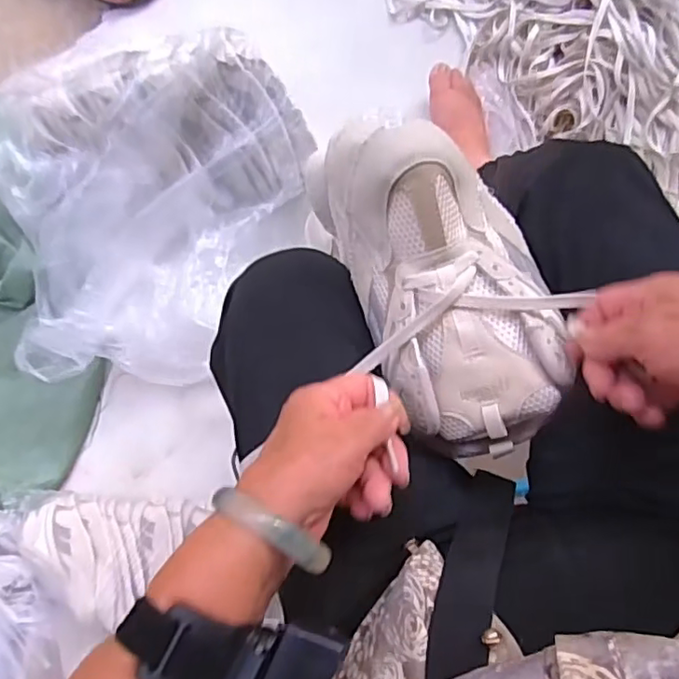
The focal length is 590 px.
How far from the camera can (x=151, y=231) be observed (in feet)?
2.65

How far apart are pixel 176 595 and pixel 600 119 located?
2.385 ft

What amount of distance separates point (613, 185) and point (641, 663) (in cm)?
29.6

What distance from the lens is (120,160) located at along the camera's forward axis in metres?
0.79

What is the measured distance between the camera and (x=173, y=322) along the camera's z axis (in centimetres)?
75.4

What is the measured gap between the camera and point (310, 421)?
0.991 feet

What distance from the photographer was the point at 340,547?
36.0 centimetres

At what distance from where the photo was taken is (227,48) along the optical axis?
0.75 metres

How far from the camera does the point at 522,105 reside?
79.3cm

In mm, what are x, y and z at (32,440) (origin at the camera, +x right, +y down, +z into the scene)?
(-450, 159, 923)

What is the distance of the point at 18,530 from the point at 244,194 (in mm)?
537

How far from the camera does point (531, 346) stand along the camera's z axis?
344 mm

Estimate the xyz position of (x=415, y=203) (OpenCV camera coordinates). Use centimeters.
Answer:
(4.7, -7.6, 35.1)

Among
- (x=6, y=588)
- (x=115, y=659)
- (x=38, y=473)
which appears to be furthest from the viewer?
(x=38, y=473)

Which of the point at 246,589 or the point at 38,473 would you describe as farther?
the point at 38,473

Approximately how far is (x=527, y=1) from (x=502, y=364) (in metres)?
0.66

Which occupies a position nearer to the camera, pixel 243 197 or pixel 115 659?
pixel 115 659

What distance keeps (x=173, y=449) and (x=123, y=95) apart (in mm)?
460

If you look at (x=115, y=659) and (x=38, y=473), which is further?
(x=38, y=473)

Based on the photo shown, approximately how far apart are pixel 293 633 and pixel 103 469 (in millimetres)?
729

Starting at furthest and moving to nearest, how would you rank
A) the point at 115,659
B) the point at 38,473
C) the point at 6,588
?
the point at 38,473
the point at 6,588
the point at 115,659

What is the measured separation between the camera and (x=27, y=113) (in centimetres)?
83.4

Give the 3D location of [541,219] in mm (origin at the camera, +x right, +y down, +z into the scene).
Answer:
(138, -78, 395)
